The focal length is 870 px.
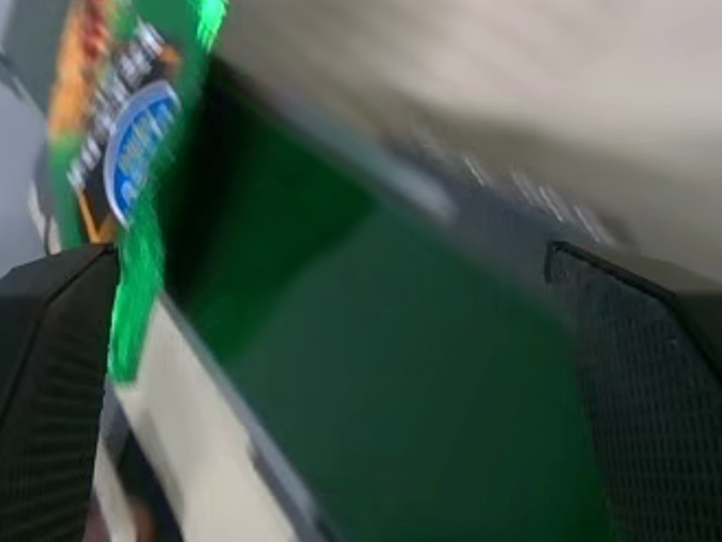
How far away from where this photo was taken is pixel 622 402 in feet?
0.298

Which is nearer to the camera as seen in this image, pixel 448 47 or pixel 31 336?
pixel 31 336

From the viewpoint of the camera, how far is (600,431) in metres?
0.097

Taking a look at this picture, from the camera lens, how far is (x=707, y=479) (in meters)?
0.076

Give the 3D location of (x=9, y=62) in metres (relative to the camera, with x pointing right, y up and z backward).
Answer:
(-0.269, 0.160, -0.626)

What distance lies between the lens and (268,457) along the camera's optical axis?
251 mm

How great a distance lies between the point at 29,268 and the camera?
86 millimetres

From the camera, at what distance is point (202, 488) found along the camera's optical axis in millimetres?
451

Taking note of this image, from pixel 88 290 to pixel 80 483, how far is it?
0.063 feet

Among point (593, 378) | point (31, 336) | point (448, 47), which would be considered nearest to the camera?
point (31, 336)

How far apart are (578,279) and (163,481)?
42.6 centimetres

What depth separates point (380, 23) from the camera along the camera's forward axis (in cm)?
37.2

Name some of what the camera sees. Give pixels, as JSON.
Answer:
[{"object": "bag", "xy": [126, 126]}]

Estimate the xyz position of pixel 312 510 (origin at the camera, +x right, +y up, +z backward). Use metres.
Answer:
(-0.013, -0.061, -0.228)

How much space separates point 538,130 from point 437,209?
0.313 ft

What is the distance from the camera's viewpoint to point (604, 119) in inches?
10.61

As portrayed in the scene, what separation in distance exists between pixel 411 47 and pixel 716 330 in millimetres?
289
